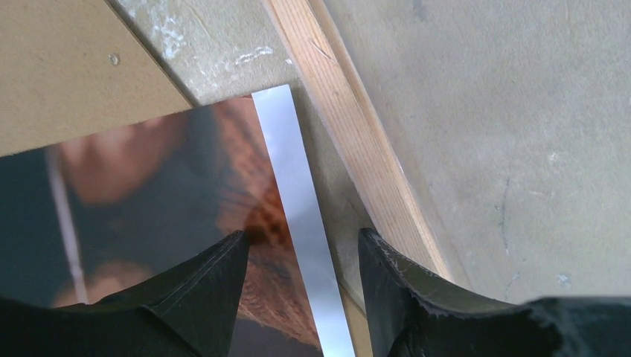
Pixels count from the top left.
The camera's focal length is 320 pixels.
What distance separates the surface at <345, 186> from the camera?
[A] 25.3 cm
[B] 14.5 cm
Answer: B
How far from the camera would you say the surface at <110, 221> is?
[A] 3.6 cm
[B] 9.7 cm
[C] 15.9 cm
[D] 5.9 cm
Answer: C
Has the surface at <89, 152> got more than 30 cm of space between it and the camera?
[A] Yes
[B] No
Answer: B
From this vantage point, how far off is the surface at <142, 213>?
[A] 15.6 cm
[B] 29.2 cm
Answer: A
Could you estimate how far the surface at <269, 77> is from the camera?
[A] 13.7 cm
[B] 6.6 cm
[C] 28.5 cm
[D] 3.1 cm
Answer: A
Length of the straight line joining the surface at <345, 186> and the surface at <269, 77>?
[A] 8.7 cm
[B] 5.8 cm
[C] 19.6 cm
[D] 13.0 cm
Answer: B
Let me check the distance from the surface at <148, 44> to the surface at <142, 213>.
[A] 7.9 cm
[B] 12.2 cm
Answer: A
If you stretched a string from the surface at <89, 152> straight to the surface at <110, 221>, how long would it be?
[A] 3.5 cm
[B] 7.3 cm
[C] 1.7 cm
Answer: A
